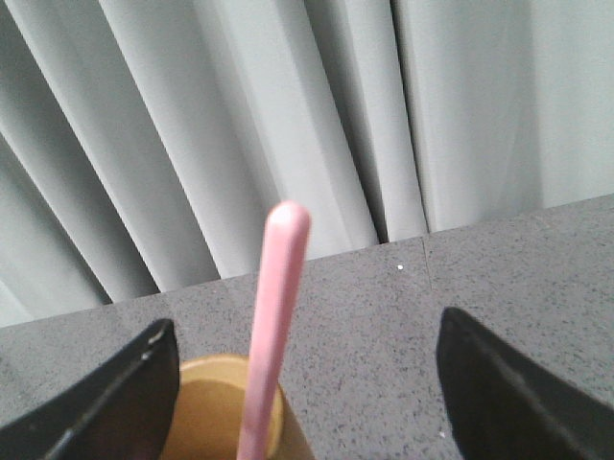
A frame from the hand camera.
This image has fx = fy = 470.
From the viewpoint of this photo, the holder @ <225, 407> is 19.8 centimetres away.
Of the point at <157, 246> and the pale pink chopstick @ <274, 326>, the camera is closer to the pale pink chopstick @ <274, 326>.
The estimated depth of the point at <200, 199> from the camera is 50.6 centimetres.
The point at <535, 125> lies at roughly 46.6 centimetres from the camera.
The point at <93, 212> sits 55.0 centimetres from the camera.
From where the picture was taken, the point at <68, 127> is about 52.4 centimetres away.
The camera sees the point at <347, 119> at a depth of 48.3 centimetres.
